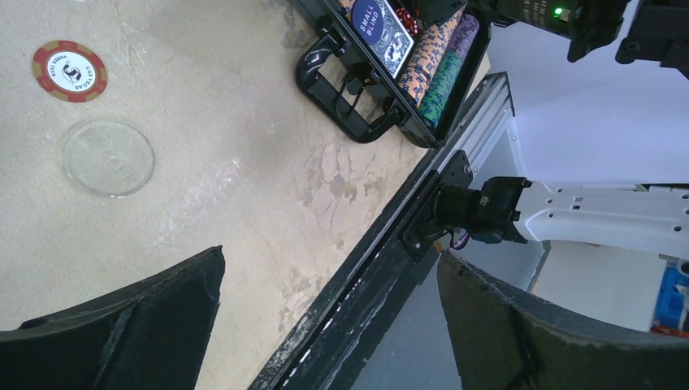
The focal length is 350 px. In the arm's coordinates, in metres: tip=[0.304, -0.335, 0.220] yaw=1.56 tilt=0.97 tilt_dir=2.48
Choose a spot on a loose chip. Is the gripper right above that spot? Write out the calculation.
Loose chip: pixel (70, 71)
Going straight down, the gripper lands at: (180, 202)
Offset right in the image ≈ -0.069 m
Offset up in the image ≈ 0.097 m
Image right, in the arm's axes = (cos(yaw), sin(yaw)) = (cos(1.56), sin(1.56)) = (0.011, 1.000)
Image up, in the arm's axes = (-sin(yaw), cos(yaw)) = (-1.000, 0.011)
Move = offset right × image right + offset up × image up = -0.069 × (0.011, 1.000) + 0.097 × (-1.000, 0.011) = (-0.098, -0.068) m
New position = tip + move = (0.304, -0.335) + (-0.098, -0.068) = (0.206, -0.403) m
Length of the move = √((-0.098)² + (-0.068)²) = 0.119 m
Lined up (within 0.02 m)? 0.119 ≥ 0.02, so no
